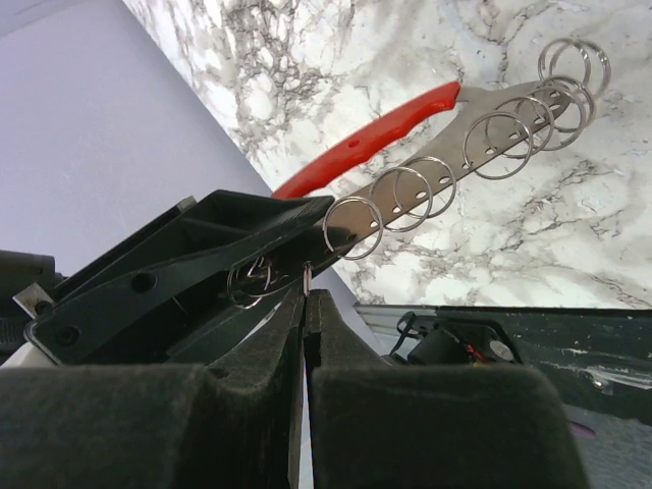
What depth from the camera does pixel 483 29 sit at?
23.3 cm

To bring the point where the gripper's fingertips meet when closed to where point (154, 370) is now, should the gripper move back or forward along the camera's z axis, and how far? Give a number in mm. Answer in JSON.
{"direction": "back", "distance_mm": 115}

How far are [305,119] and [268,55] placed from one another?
0.256 ft

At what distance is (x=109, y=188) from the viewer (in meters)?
0.682

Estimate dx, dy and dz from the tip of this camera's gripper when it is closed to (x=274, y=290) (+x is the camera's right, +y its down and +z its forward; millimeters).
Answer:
(-15, 0, 12)

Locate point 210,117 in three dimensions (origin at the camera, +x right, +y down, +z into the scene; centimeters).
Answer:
(-21.9, -24.0, 74.5)

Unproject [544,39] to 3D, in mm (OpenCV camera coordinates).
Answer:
(115, -110, 211)

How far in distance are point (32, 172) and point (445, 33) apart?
686 mm

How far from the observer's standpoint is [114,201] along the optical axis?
682mm

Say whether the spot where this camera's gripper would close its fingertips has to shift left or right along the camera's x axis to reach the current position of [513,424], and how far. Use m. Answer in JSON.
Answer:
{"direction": "right", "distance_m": 0.021}

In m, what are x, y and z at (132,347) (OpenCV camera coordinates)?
(-0.081, 0.042, 0.166)

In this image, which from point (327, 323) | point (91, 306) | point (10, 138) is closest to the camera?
point (327, 323)

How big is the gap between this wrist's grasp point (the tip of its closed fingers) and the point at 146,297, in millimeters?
63

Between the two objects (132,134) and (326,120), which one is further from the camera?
(132,134)

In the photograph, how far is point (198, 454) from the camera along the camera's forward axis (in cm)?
3.1

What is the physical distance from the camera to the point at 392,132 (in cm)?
19.3

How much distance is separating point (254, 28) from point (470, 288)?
35.9 cm

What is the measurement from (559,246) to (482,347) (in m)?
0.218

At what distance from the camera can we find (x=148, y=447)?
1.18 inches

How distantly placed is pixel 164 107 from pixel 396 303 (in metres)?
0.538

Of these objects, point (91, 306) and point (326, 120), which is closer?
point (91, 306)

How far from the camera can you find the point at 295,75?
0.420 metres

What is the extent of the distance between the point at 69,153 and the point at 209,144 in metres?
0.230

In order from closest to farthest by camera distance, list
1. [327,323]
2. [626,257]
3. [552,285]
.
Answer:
[327,323] → [626,257] → [552,285]

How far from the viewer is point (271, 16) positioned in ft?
1.265

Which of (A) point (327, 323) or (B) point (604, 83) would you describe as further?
(B) point (604, 83)

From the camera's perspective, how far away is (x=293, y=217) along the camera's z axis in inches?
6.20
